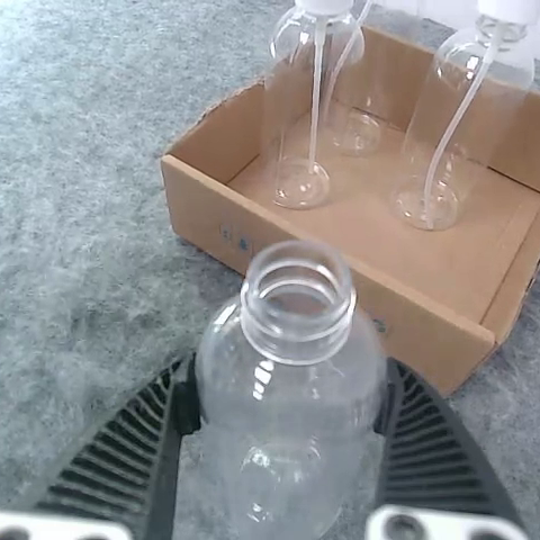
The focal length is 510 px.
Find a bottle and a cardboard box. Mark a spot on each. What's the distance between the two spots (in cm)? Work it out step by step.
Bottle: at (291, 362), depth ≈ 10.8 cm
Cardboard box: at (443, 293), depth ≈ 25.9 cm
Offset across the image ≈ 8.5 cm
Depth offset = 25.9 - 10.8 = 15.1 cm
Distance = √(offset across the image² + depth offset²) = √(8.5² + 15.1²) = 17.3 cm
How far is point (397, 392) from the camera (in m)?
0.114
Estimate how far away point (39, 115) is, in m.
0.323
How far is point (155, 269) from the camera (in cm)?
25.8
